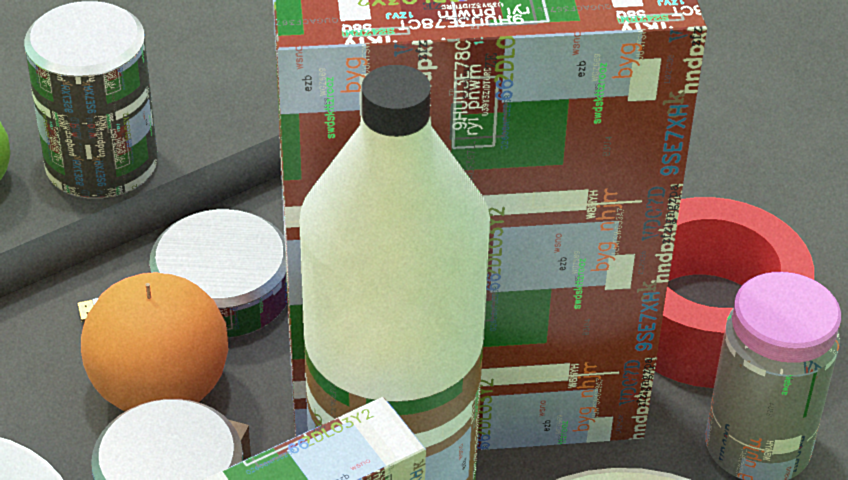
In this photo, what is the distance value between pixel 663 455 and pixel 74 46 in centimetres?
43.6

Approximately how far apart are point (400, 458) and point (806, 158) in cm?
52.9

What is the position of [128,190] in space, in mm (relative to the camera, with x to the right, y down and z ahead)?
(-192, -32, 1202)

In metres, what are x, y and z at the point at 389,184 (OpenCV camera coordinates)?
(-0.015, -0.024, 0.811)

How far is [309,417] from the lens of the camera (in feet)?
3.063

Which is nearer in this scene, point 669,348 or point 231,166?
point 669,348

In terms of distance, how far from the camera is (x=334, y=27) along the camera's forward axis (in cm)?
85.4

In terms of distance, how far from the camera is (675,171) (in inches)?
36.25

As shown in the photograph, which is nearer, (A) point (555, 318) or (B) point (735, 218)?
(A) point (555, 318)

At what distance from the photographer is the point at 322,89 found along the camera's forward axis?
0.861 metres

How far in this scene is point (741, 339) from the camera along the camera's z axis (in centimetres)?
97.9

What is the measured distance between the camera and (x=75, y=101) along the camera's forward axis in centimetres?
114.1

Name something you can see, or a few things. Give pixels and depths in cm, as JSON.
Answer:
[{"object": "can", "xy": [92, 99], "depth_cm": 114.1}, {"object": "jar", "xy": [773, 376], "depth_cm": 97.5}]

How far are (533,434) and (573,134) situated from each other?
0.734ft

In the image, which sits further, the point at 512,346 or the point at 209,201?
the point at 209,201

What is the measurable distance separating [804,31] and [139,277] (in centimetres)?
55.6

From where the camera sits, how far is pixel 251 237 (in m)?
1.129

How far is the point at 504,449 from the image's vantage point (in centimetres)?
105.7
